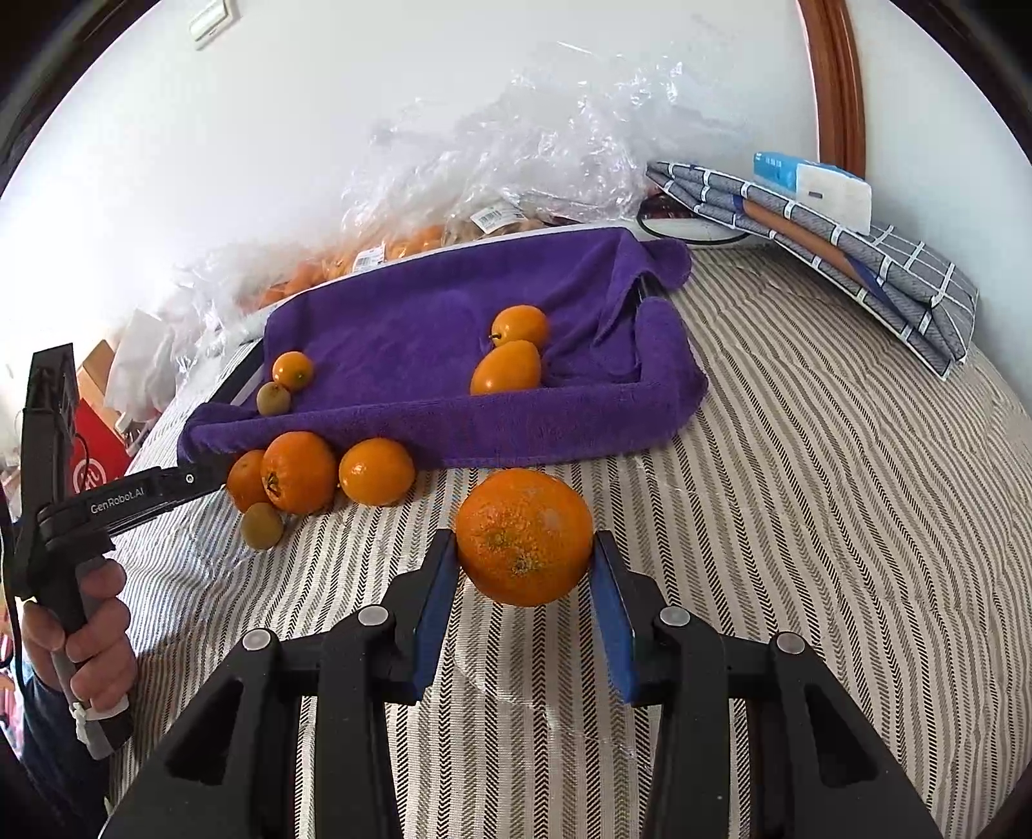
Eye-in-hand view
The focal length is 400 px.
If the robot clears objects from left to right in the image, which does it pick first, the large orange seen at (524,534) or the striped bedcover seen at (843,496)?
Answer:
the large orange
If I tell a helper to swap the large orange seen at (524,534) with the striped bedcover seen at (843,496), in which direction would they carry the large orange seen at (524,534) across the image, right or left?
Answer:
right
